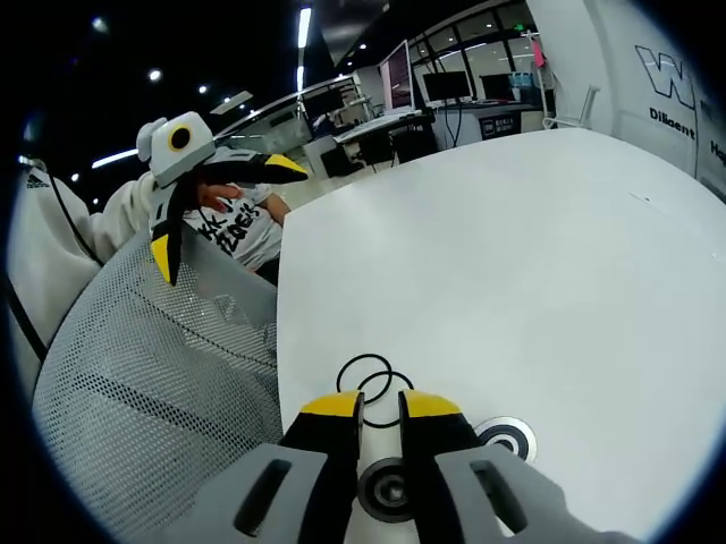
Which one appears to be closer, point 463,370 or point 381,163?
point 463,370

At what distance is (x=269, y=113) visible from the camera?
4109 mm

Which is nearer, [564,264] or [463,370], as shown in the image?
[463,370]

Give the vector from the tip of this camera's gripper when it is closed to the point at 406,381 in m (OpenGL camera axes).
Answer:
(0.019, -0.009, -0.030)

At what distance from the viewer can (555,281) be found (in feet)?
0.552

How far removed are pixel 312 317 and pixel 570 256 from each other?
0.271m

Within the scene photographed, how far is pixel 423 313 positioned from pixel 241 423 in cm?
18.7

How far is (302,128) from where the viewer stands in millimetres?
4419

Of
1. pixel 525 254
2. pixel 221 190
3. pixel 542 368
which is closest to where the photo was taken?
pixel 542 368

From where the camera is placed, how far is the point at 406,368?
0.539ft

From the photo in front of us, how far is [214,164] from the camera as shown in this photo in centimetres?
19.7

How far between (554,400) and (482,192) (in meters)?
0.307

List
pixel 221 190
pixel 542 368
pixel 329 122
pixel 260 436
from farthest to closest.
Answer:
1. pixel 329 122
2. pixel 221 190
3. pixel 260 436
4. pixel 542 368

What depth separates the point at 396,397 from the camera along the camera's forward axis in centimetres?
15.0

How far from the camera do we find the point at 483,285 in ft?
0.644

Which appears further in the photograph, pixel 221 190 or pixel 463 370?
pixel 221 190

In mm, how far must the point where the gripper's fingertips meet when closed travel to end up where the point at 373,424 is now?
37

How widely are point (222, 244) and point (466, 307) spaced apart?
82.3cm

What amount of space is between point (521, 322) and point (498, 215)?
163 millimetres

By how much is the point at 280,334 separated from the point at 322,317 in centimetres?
5.0

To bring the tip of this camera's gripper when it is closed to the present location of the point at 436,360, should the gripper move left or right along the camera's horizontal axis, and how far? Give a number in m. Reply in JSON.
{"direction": "right", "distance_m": 0.041}

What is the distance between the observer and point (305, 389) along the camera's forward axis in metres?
0.175

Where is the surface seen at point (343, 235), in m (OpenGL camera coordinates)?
(-0.044, 0.065, -0.348)

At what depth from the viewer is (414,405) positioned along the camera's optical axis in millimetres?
93

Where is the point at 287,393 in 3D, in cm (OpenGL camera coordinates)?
(-7.2, -9.6, -17.6)

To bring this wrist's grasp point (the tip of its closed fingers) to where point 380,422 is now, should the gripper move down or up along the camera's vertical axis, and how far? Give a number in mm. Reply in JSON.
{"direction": "down", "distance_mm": 33}

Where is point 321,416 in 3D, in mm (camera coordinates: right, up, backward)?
(-21, -56, -85)
